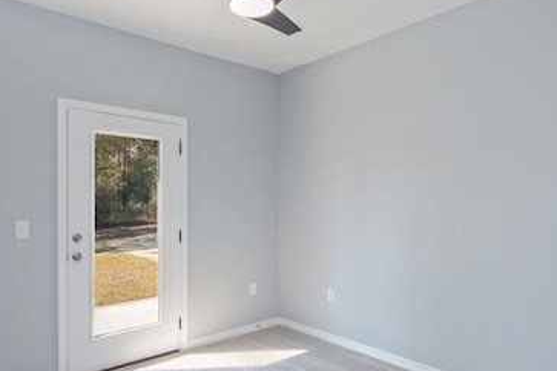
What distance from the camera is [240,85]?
13.5 ft

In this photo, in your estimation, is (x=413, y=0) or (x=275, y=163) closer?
(x=413, y=0)

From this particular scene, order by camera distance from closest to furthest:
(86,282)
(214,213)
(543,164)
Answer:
(543,164), (86,282), (214,213)

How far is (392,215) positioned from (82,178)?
238 centimetres

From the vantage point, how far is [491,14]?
2.79 metres

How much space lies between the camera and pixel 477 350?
2.78 meters

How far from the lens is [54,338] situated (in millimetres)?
2933

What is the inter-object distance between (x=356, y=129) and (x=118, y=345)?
2.62m

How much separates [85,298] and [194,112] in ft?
5.82

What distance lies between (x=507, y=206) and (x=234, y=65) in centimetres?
268

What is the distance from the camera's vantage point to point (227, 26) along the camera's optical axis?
3277 mm

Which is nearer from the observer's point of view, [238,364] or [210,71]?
[238,364]

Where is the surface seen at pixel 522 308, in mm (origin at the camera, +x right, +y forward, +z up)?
(1535, 2591, -781)

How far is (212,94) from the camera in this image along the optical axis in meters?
3.92

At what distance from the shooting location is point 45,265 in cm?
292

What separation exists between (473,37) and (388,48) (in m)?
0.69

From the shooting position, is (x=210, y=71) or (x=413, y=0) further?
(x=210, y=71)

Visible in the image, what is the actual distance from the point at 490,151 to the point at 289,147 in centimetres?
199

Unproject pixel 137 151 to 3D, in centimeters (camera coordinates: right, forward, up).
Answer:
(-114, 342, 27)

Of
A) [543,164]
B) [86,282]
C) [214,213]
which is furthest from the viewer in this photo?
[214,213]

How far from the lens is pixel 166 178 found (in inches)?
141

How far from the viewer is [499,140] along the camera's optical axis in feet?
9.00

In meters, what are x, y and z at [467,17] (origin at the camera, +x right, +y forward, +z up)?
(1.29, 2.92, 1.14)
